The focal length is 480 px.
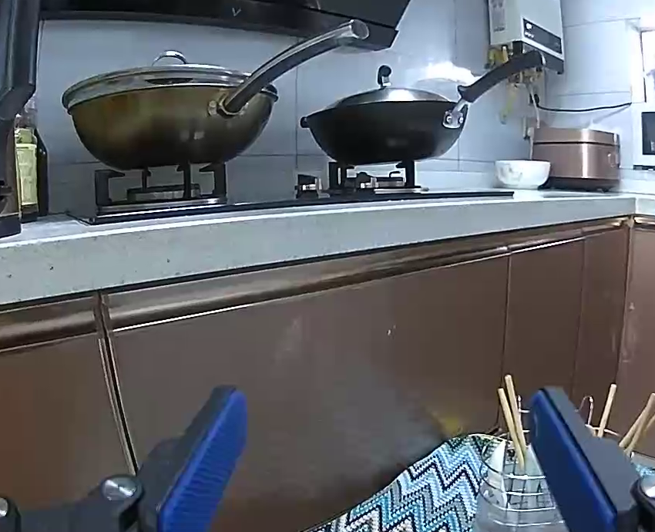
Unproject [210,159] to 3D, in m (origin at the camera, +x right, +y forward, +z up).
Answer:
(-0.168, 0.649, 0.150)

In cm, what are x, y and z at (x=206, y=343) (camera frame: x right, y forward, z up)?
(-10.8, 40.7, -6.8)

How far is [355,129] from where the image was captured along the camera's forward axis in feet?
2.644

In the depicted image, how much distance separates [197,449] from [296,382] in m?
0.376

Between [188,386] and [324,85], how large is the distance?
904 mm

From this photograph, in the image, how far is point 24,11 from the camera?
28.7cm

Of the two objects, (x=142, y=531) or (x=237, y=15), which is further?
(x=237, y=15)

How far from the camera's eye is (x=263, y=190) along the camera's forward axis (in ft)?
3.478

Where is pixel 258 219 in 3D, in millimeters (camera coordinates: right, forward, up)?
(-62, 421, 41)

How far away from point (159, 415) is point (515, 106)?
1614mm

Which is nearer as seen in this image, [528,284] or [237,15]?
[528,284]

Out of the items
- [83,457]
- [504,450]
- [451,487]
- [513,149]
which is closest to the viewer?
[83,457]

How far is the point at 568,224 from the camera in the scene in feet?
2.568

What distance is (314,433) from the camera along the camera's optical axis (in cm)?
49.1

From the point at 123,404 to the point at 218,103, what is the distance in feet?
1.213

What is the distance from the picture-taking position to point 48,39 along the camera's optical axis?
0.724 m

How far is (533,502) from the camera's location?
0.344 meters

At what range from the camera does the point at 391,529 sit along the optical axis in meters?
0.459

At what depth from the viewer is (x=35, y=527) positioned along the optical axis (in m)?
0.073

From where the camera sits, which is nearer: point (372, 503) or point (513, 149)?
point (372, 503)

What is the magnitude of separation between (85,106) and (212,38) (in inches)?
19.06

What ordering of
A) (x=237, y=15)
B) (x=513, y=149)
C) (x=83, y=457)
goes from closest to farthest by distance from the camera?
(x=83, y=457) → (x=237, y=15) → (x=513, y=149)

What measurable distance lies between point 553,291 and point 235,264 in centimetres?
60.9
